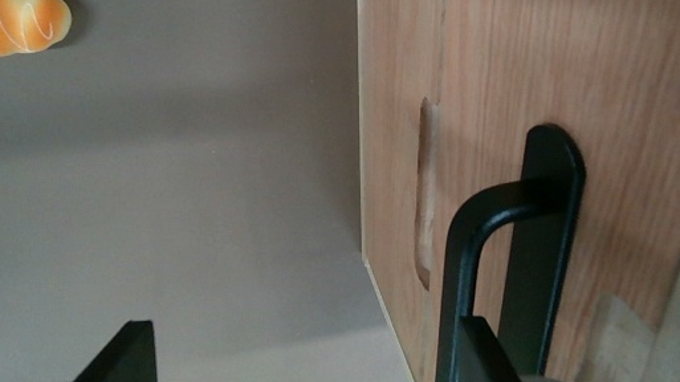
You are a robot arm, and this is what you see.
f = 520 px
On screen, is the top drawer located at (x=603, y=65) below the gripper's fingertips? no
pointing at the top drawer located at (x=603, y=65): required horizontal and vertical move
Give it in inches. right: 3.2 / up: 3.0
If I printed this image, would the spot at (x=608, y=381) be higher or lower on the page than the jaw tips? lower
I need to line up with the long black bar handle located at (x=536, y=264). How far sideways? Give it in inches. right: 3.1
